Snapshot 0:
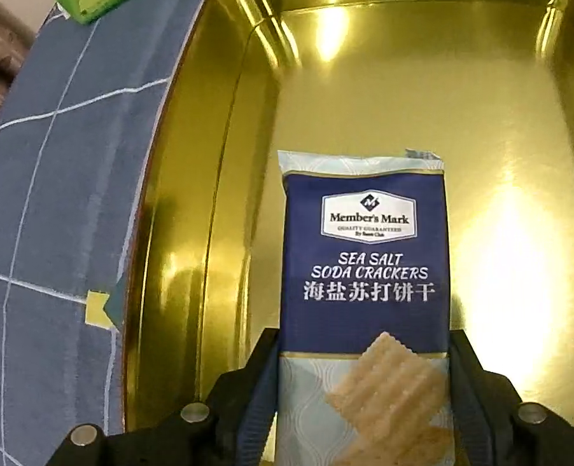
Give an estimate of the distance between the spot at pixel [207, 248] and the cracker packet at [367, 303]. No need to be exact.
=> 8 cm
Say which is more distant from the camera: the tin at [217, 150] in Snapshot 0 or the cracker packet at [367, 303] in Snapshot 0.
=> The tin
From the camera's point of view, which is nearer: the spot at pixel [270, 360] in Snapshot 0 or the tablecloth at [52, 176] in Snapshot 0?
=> The spot at pixel [270, 360] in Snapshot 0
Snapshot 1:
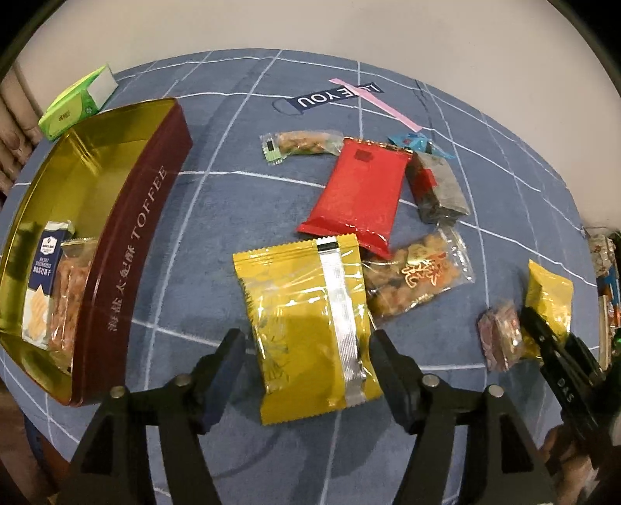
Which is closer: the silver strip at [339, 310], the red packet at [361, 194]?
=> The silver strip
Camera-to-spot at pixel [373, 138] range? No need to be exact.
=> 20 cm
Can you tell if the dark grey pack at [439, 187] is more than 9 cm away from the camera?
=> Yes
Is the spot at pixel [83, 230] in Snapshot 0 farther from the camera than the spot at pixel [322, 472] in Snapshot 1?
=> Yes
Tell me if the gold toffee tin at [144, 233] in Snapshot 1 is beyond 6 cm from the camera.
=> Yes
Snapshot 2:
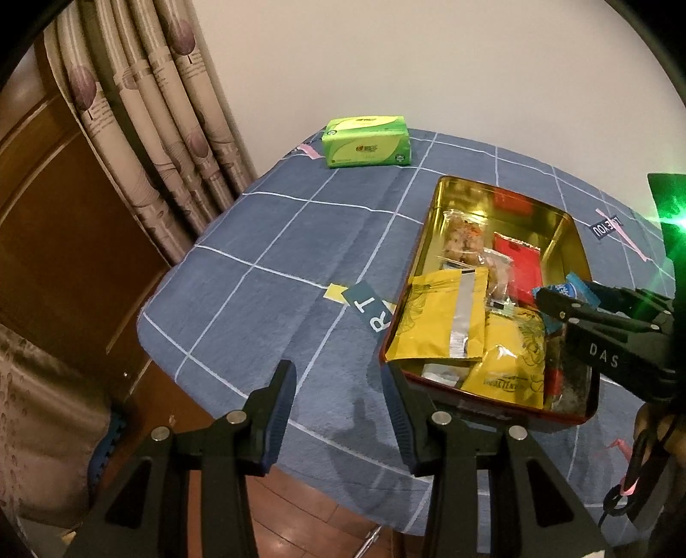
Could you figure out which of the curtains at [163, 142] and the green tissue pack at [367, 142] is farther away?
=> The curtains
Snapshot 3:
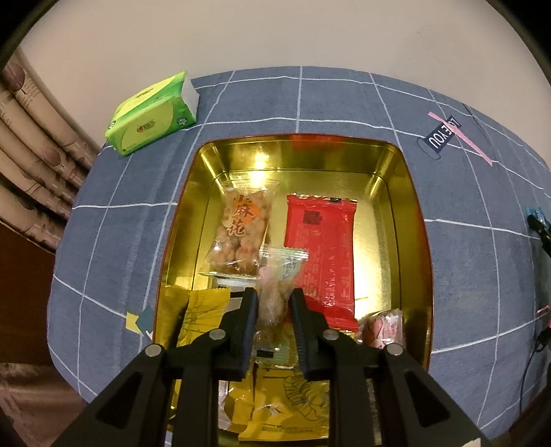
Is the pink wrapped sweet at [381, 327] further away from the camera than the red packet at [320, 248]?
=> No
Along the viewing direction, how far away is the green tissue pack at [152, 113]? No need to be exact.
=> 21 cm
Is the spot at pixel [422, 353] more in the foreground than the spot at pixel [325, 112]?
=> Yes
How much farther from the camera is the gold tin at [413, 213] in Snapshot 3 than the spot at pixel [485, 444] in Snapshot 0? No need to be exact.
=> 6 cm
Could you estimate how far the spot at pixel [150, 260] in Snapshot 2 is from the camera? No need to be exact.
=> 75 cm
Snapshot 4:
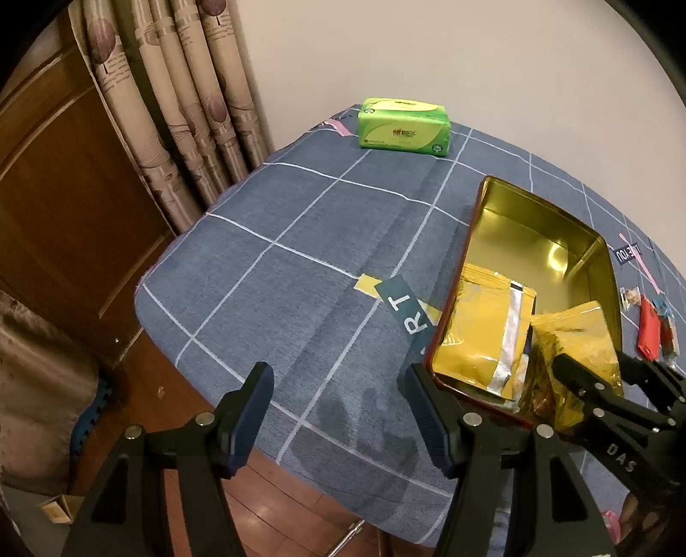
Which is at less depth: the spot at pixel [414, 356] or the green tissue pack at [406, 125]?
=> The spot at pixel [414, 356]
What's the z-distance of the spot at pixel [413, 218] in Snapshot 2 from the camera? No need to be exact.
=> 30 cm
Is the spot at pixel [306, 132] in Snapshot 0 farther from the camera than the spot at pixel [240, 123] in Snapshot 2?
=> No
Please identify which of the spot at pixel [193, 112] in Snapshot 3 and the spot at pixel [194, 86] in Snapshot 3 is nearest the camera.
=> The spot at pixel [193, 112] in Snapshot 3
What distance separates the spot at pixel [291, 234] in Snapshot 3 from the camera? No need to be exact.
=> 16 cm
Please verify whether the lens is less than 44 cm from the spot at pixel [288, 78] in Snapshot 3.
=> Yes
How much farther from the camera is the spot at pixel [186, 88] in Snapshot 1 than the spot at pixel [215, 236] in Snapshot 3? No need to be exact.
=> 6 cm
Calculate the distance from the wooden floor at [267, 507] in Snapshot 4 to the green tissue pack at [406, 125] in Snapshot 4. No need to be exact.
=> 89 cm
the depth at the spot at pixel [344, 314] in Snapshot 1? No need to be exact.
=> 13 cm
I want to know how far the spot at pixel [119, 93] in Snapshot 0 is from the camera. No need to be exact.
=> 22 cm
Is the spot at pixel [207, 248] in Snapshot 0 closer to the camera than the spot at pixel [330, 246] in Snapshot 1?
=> No
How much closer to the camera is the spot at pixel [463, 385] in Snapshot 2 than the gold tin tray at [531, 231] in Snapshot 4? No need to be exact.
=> 9 cm
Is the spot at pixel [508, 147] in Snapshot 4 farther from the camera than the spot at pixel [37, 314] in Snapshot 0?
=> Yes
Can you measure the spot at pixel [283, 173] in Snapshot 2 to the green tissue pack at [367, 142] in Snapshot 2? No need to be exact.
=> 16 cm
